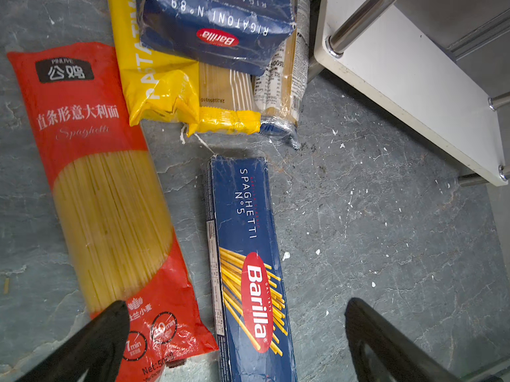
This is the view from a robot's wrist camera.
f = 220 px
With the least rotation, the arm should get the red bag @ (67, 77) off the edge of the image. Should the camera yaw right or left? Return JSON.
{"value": "right"}
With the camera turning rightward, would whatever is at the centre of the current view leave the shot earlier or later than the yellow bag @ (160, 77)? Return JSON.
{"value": "later"}
